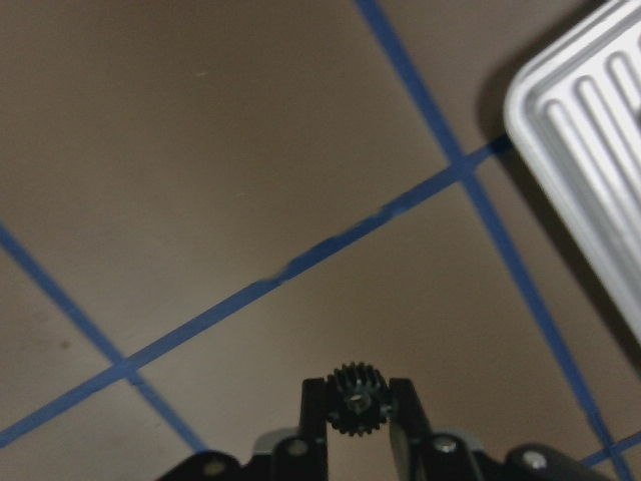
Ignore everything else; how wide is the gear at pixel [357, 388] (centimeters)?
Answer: 1.9
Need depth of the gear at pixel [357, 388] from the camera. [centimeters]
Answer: 14.2
